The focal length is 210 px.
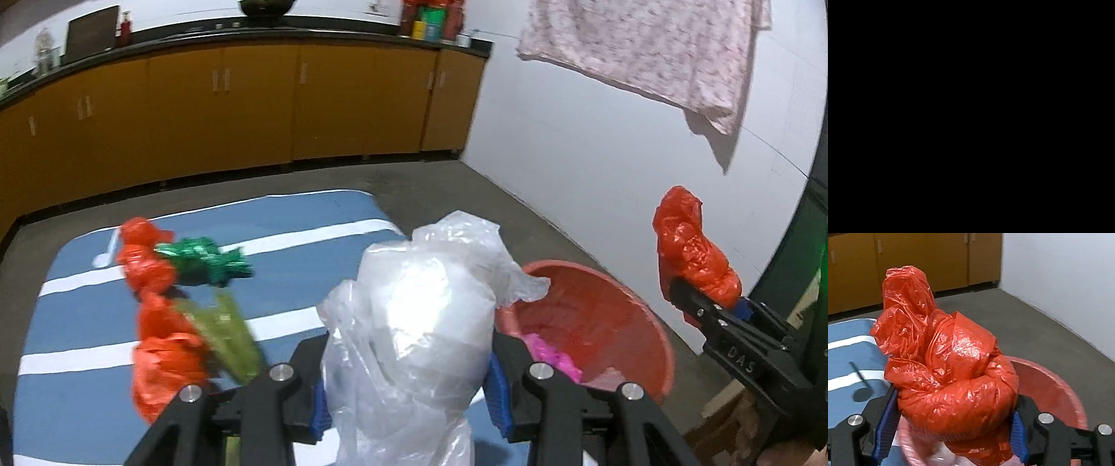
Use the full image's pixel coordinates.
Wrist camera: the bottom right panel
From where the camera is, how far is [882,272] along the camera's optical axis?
1.472 m

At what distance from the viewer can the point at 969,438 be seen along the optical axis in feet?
0.305

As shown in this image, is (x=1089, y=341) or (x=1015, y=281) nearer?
(x=1089, y=341)

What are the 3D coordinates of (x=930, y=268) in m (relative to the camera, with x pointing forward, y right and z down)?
(1.646, -0.341, -0.679)

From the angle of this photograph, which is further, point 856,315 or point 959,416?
point 856,315

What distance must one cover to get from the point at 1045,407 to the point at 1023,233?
5.275 ft

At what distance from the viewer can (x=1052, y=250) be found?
1.339m

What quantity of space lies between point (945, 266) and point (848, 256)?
0.823m

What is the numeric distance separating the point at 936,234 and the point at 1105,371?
5.212ft

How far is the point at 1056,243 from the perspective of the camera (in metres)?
1.273

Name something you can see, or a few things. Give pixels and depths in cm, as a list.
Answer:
- crumpled red plastic bag (948, 374): 9.4 cm
- red basin (1060, 398): 33.7 cm

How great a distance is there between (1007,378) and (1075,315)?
1.480 metres

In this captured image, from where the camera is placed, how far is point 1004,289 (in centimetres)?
204.0

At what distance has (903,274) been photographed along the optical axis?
107mm

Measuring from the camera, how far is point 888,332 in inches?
4.17

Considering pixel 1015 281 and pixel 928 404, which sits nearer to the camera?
pixel 928 404

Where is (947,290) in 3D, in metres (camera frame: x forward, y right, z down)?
(1.971, -0.231, -0.571)

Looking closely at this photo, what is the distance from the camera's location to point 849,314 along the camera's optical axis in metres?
1.561
